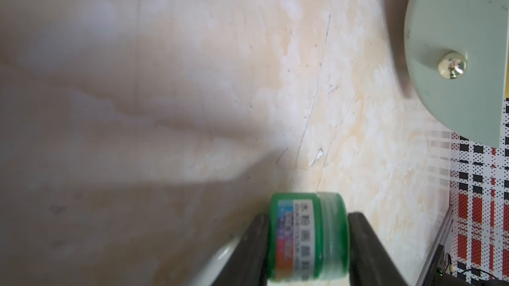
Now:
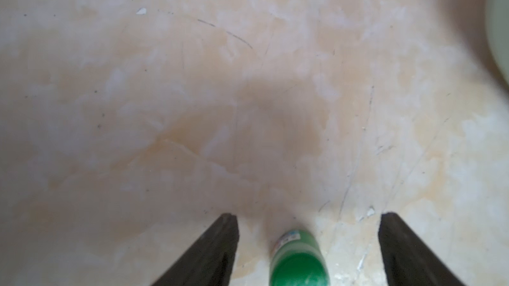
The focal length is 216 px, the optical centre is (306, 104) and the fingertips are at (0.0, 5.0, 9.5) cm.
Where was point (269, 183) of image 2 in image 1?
[211, 130]
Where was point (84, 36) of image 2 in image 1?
out of view
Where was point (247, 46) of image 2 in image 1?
out of view
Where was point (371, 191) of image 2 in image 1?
[321, 133]
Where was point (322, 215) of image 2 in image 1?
[280, 166]
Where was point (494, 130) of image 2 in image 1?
[385, 80]
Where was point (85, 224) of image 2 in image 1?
out of view
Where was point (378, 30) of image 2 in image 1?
out of view
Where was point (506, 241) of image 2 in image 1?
[381, 161]
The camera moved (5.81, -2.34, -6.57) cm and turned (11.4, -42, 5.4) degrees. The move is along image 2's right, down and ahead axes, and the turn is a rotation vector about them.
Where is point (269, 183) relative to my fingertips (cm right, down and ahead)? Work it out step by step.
Match in image 1: (211, 130)
Lens distortion: small
With the camera's turn undone = (211, 130) rotated by (-11.4, 42, -5.4) degrees = (382, 177)
Parallax in x = 382 - 269 = 113 px
Pixels from centre = 382 - 306 = 76 px
Depth = (focal length * move right - pixels from centre * move ahead) / parallax = (216 * 5.81 - 76 * (-6.57)) / 113 = (1254.96 - (-499.32)) / 113 = 1754.28 / 113 = 15.5 cm
Right of the camera: about -2.7 cm
Down from the camera: about 5.3 cm
Offset = (right, down, depth) - fingertips = (-2.7, 5.3, 15.5) - (0.0, 5.0, 9.5) = (-2.7, 0.3, 6.0) cm
Between the fingers? no
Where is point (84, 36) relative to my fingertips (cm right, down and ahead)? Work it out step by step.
Match in image 1: out of view, so can't triangulate
Depth: about 15.7 cm
Right of the camera: about -16.3 cm
Down from the camera: about -4.7 cm
Offset = (right, down, depth) - fingertips = (-16.3, -4.7, 15.7) - (0.0, 5.0, 9.5) = (-16.3, -9.7, 6.2) cm
Between the fingers? no
